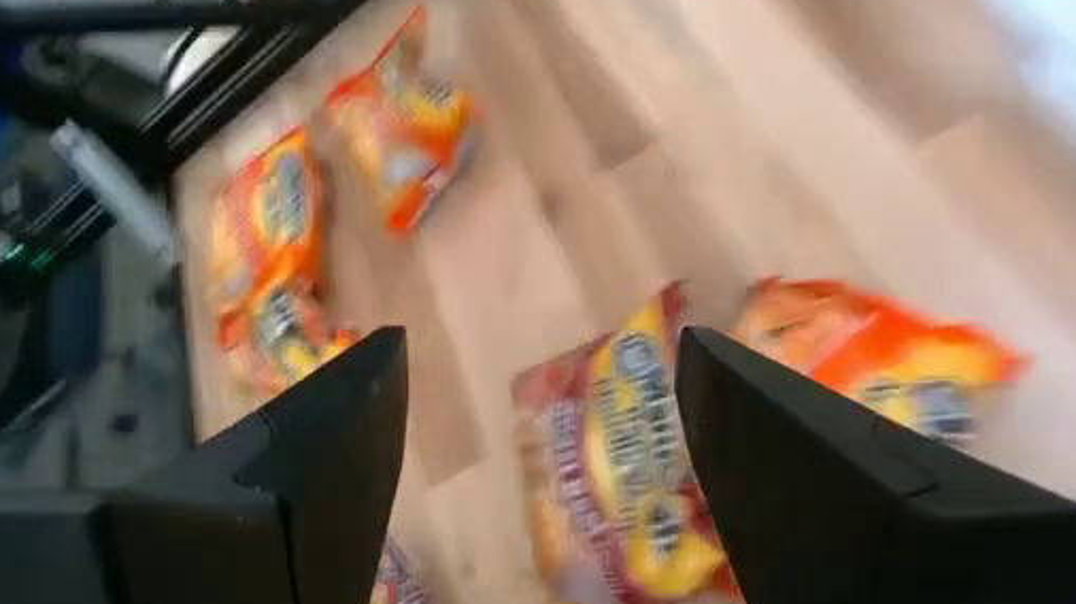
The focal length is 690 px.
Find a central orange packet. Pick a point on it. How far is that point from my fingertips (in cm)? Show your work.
Where the fingertips would meet: pixel (549, 360), depth: about 10.9 cm
Central orange packet: pixel (868, 364), depth: about 26.3 cm
Ahead = object depth - fingertip depth = 26.3 - 10.9 = 15.4 cm
Right of the fingertips: about 13.8 cm
Down from the fingertips: about 2.8 cm
Total distance = sqrt(ahead^2 + right^2 + down^2) = sqrt(15.4^2 + 13.8^2 + 2.8^2) = 20.9 cm
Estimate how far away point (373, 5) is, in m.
0.588
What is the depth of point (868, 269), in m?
0.313
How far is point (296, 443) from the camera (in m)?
0.067
